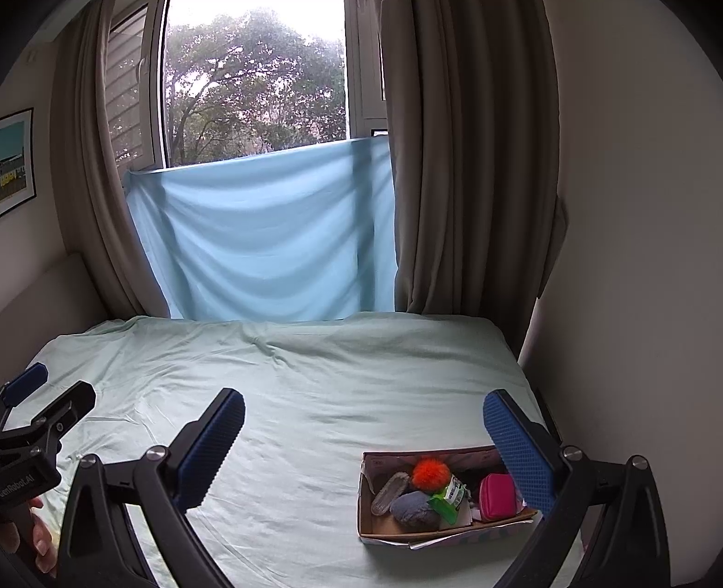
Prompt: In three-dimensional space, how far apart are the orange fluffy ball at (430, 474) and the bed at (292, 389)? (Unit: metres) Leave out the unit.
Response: 0.464

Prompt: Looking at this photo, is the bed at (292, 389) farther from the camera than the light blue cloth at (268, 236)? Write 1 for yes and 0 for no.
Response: 0

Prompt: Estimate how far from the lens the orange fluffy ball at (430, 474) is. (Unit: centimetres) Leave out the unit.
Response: 42.9

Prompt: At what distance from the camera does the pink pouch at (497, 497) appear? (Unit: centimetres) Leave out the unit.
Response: 38.3

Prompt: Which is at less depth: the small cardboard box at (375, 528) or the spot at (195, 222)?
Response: small cardboard box at (375, 528)

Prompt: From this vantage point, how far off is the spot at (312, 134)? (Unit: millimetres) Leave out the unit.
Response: 958

